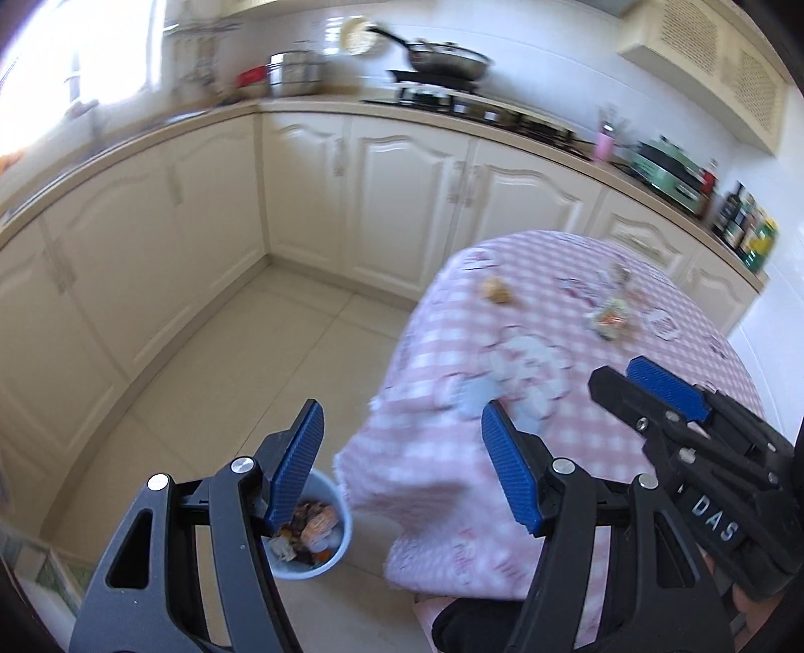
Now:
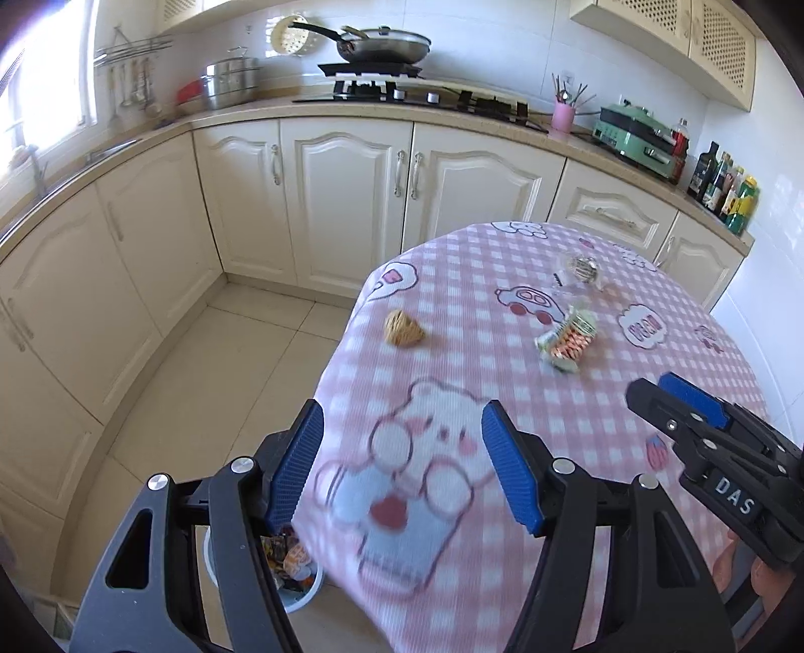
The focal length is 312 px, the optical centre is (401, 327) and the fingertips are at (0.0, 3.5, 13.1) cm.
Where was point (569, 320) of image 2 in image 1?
[608, 305]
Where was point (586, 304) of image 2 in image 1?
[620, 299]
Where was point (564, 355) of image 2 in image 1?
[607, 327]
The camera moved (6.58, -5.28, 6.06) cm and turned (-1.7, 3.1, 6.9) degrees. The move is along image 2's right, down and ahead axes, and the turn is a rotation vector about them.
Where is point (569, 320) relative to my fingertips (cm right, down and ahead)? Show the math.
Same point in image 1: (608, 305)
Lens distortion: too large to triangulate
Depth by eye ≈ 23.4 cm
Right of the camera ≈ 14.0 cm
Down from the camera ≈ -0.5 cm
Offset = (right, down, depth) - fingertips = (14.0, -0.5, 23.4) - (0.0, 3.5, 13.1) = (14.0, -4.0, 10.3) cm
Between the fingers? no
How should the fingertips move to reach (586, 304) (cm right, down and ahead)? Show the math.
Same point in image 1: (620, 299)
Lens distortion: too large to triangulate
Depth by eye ≈ 27.4 cm
Right of the camera ≈ 18.6 cm
Down from the camera ≈ -2.3 cm
Offset = (right, down, depth) - fingertips = (18.6, -2.3, 27.4) - (0.0, 3.5, 13.1) = (18.6, -5.8, 14.3) cm
Between the fingers? no
